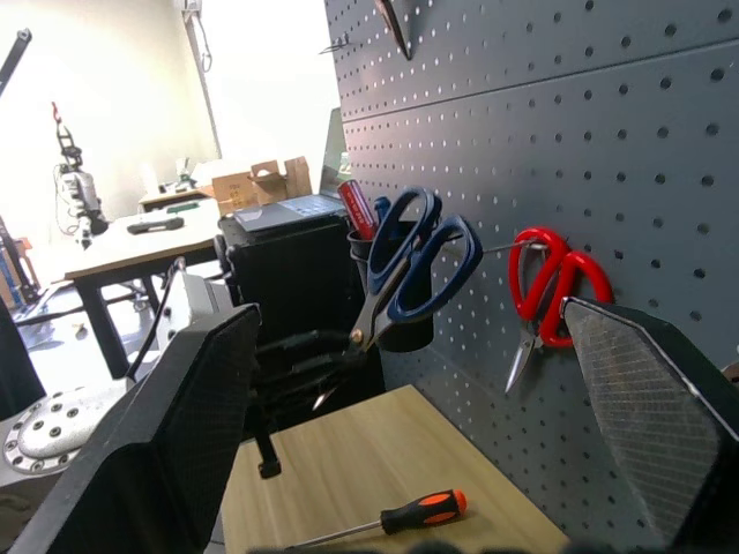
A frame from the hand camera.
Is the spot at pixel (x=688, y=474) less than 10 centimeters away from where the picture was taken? Yes
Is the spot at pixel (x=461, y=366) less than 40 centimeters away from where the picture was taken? No
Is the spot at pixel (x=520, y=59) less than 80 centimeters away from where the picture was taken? Yes
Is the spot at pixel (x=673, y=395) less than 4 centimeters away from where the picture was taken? No
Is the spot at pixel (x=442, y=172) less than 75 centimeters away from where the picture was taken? Yes
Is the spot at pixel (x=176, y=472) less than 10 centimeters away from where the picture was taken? Yes
